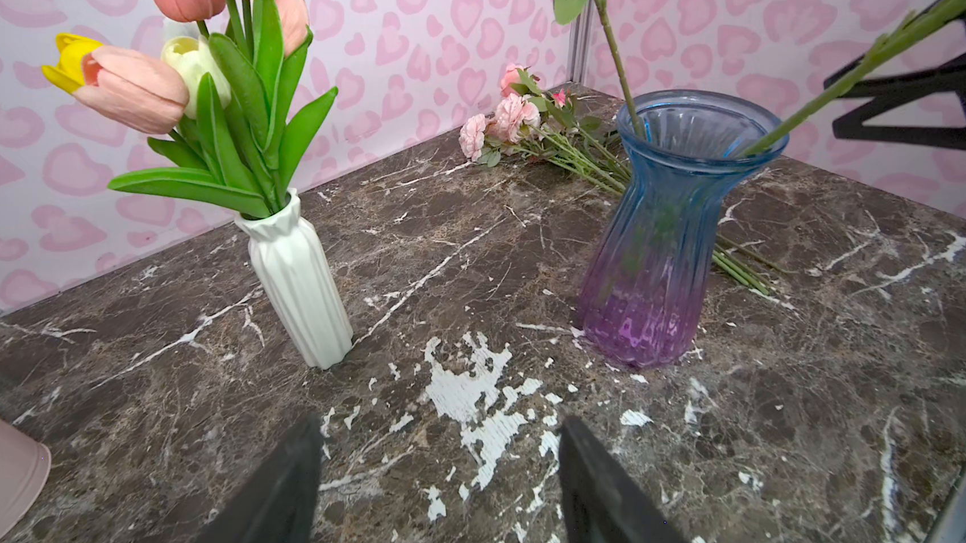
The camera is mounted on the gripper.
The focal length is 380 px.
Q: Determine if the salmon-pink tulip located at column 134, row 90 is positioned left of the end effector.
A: yes
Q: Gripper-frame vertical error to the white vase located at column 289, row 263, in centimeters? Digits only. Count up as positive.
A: -8
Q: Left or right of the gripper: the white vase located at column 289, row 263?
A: left
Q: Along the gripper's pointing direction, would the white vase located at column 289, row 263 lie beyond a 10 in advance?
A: no
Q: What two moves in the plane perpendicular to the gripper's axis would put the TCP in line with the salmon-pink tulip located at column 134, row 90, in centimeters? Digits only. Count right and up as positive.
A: -14, 6
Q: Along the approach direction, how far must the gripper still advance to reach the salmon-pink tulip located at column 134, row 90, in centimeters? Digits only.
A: 12
